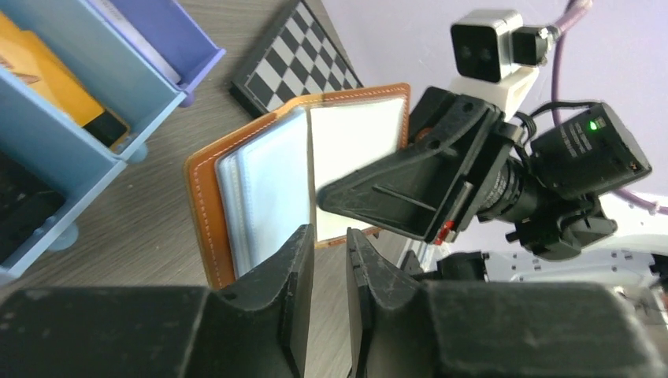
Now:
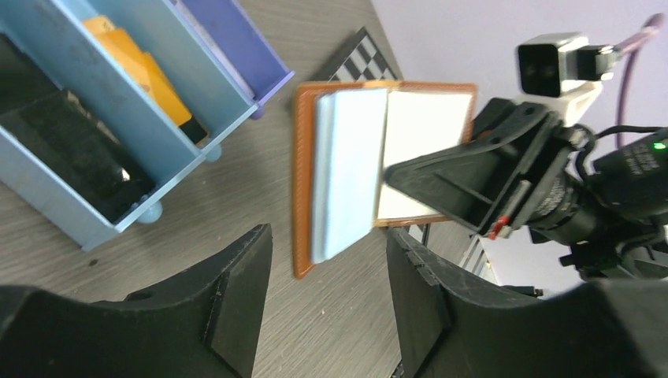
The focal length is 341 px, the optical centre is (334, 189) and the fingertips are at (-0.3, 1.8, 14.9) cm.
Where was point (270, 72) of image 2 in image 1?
[197, 49]
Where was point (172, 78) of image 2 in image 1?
[71, 63]
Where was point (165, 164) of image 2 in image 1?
[73, 173]
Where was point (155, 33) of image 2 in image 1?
[38, 5]
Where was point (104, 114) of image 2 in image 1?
out of view
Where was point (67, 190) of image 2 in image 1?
out of view
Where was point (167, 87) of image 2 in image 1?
[65, 76]
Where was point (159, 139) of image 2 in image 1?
[58, 144]
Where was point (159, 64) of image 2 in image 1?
[49, 45]
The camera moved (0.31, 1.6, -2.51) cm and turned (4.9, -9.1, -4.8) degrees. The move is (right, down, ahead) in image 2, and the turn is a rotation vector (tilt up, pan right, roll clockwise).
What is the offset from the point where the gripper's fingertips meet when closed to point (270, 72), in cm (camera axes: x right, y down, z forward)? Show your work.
Match in image 1: (197, 49)
Lens distortion: small
Without the rotation = (197, 49) rotated by (-4.9, 9.1, 4.8) degrees = (270, 80)
Parallax in y = 80 - 72 = 8 px, too small to triangulate
Estimated depth ≈ 34.6 cm
Right of the camera = (x - centre x) * depth / focal length = (270 - 334) * 34.6 / 341 = -6.5 cm
Down from the camera = (y - centre y) * depth / focal length = (72 - 189) * 34.6 / 341 = -11.9 cm
From the fingertips = (right, down, depth) - fingertips = (-6.5, -11.9, 34.6) - (-0.3, 1.8, 14.9) = (-6.2, -13.7, 19.7) cm
Would the fingertips close on that exact spot? no
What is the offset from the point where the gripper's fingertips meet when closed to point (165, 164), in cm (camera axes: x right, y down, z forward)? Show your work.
Match in image 1: (73, 173)
Lens distortion: small
Without the rotation = (73, 173) rotated by (-4.9, 9.1, 4.8) degrees = (151, 185)
Parallax in y = 185 - 164 = 21 px
Pixels from centre = 185 - 189 = -4 px
Depth = (focal length * move down - pixels from centre * move ahead) / parallax = (341 * 1.6 - (-4) * (-2.51)) / 21 = (545.6 - 10.04) / 21 = 535.56 / 21 = 25.5 cm
Right of the camera = (x - centre x) * depth / focal length = (165 - 334) * 25.5 / 341 = -12.6 cm
Down from the camera = (y - centre y) * depth / focal length = (164 - 189) * 25.5 / 341 = -1.9 cm
From the fingertips = (right, down, depth) - fingertips = (-12.6, -1.9, 25.5) - (-0.3, 1.8, 14.9) = (-12.3, -3.7, 10.6) cm
Would the fingertips close on that exact spot? no
